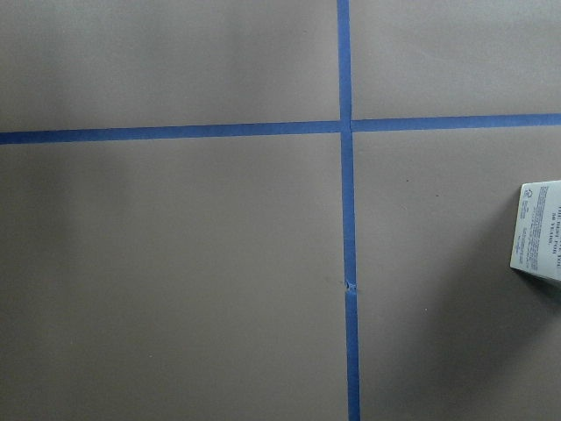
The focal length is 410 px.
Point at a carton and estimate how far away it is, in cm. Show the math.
Position in the image: (538, 233)
Edges: (535, 182), (535, 275)
Size in pixels = 275 - 182 = 93 px
True size: about 7.2 cm
Distance = focal length * true size / size in pixels = 410 * 7.2 / 93 = 31.7 cm
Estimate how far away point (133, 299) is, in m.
0.339
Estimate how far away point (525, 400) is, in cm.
33.8
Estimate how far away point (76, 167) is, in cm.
33.6
